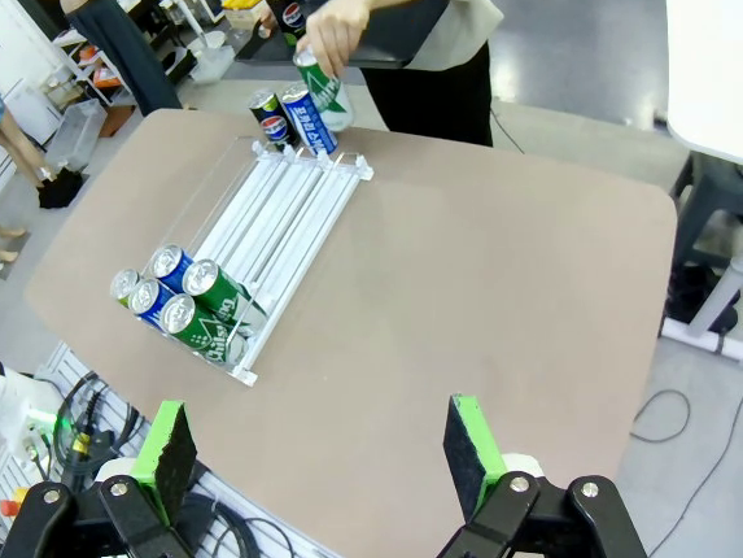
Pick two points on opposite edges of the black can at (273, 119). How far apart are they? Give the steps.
Physical span ≈ 11.3 cm
Endpoints: (256, 91), (289, 145)
Span in pixels = sqrt((289 - 256)^2 + (145 - 91)^2) = 63 px
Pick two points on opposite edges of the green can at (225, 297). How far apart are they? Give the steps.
Physical span ≈ 4.9 cm
Endpoints: (212, 313), (237, 283)
Span in pixels = sqrt((237 - 212)^2 + (313 - 283)^2) = 39 px
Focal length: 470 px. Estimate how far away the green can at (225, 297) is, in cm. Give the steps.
Distance from the camera = focal length * physical span / span in pixels = 470 * 4.9 / 39 = 59.1 cm
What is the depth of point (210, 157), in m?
0.931
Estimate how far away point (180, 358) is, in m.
0.693
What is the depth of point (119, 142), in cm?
290.1
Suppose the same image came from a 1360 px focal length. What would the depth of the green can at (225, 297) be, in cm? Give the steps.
Distance from the camera = focal length * physical span / span in pixels = 1360 * 4.9 / 39 = 170.9 cm
